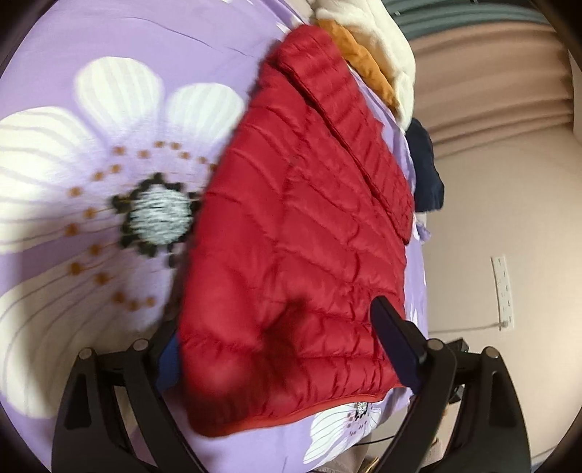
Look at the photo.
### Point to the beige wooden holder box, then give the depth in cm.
beige wooden holder box not found

### If you measured from the camera, would the spot at pixel 266,103 or the spot at pixel 183,197 be closer?
spot at pixel 183,197

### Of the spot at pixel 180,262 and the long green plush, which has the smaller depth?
no long green plush in this image

### does the camera sit more than 20 cm from the orange garment seen at 366,69
Write 1 for yes and 0 for no.
1

